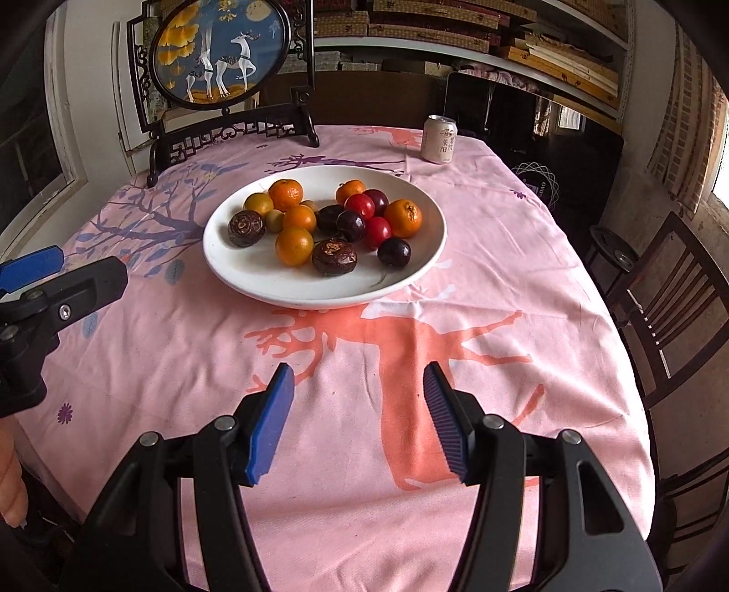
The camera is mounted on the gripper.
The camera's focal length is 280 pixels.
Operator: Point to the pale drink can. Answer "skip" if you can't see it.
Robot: (438, 139)
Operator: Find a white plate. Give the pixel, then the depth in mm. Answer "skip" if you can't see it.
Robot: (255, 273), 253mm
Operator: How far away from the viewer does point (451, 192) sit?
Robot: 387mm
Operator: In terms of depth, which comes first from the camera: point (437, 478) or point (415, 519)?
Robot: point (415, 519)
